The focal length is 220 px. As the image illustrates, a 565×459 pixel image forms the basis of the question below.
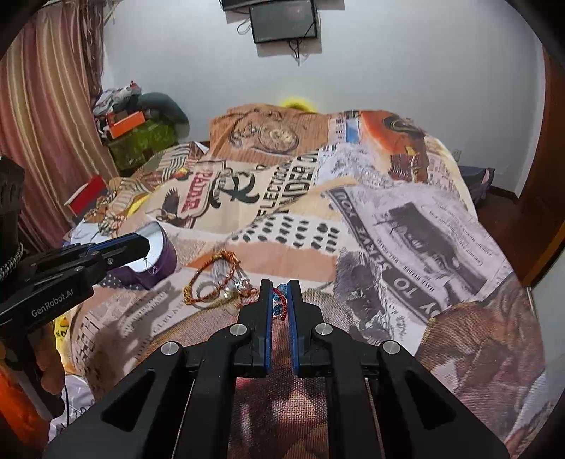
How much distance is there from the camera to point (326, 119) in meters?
0.735

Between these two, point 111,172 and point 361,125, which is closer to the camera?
point 361,125

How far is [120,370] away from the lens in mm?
144

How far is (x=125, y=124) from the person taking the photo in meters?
1.123

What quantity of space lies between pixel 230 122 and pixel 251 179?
37.3 centimetres

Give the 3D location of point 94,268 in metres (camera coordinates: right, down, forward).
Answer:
(-0.111, 0.022, 0.098)

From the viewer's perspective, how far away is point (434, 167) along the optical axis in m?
0.443

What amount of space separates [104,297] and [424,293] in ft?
1.274

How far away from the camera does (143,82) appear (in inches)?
50.90

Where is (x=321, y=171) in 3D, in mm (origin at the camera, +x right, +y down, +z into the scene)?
(83, -112, 375)

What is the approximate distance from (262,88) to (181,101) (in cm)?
69.7

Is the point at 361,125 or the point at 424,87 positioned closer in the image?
the point at 361,125

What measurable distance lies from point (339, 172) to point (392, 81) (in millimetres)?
1231

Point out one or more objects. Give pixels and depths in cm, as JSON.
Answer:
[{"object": "cluttered side table", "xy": [141, 138], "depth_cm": 125.8}, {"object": "tin", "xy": [159, 255], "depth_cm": 24.2}]

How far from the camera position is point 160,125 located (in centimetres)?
140.5

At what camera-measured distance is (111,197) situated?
0.803 metres

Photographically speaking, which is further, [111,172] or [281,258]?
[111,172]

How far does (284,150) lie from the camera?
604mm
